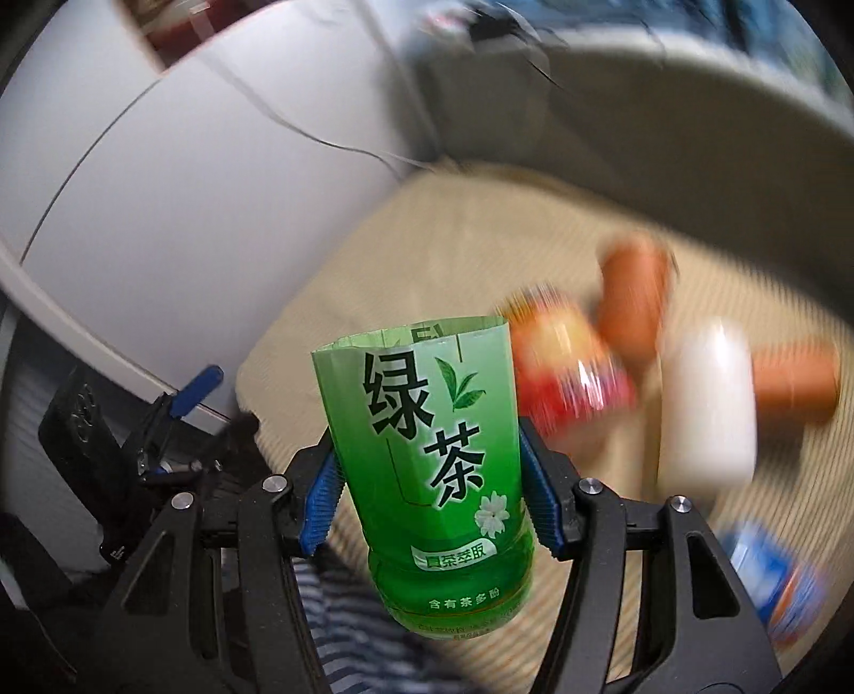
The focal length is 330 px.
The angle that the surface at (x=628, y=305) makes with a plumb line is 73 deg.
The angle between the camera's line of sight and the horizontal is 52 deg.
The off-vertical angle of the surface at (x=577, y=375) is 82 deg.
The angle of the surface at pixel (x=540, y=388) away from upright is 65 deg.
